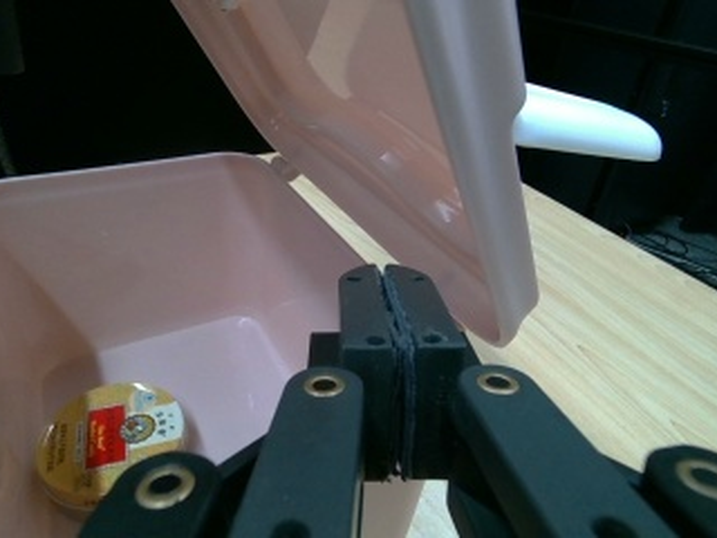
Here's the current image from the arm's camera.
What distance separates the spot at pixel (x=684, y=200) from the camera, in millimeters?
Around 1894 mm
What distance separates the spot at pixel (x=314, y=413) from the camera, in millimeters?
Around 63 mm
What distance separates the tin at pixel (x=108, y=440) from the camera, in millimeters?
Around 238 mm
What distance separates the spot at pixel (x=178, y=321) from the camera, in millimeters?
Around 334 mm
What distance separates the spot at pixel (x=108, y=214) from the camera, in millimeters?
Around 272 mm
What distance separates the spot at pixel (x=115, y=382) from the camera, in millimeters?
Around 298 mm
